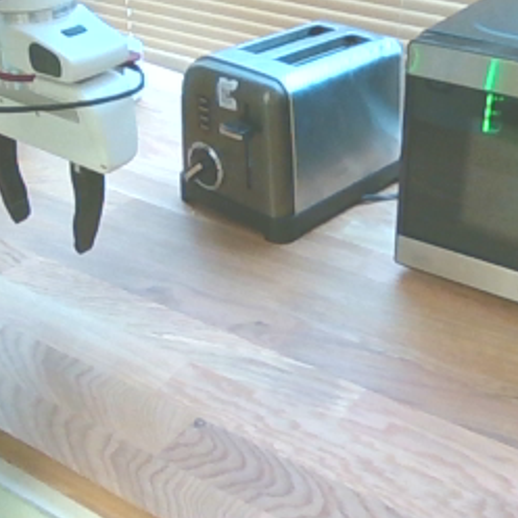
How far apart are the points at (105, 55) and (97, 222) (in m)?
0.166
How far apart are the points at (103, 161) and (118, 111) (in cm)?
4.1
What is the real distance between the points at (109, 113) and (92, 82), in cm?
2.6
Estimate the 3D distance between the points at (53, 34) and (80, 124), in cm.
7.1
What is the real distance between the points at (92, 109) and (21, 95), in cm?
9.2
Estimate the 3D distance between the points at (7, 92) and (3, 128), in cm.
3.5
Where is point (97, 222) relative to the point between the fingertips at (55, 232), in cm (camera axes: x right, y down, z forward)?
4.7, -1.0, -3.2
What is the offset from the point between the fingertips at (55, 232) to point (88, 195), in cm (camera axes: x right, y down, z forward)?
4.8, -3.3, -6.1
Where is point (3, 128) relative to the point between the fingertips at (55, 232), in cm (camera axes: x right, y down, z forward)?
-2.7, -9.0, -5.5
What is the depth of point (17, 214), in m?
0.777
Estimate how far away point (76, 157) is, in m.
0.676
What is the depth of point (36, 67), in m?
0.630
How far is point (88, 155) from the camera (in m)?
0.665
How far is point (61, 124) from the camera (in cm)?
66.8
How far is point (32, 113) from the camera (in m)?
0.683
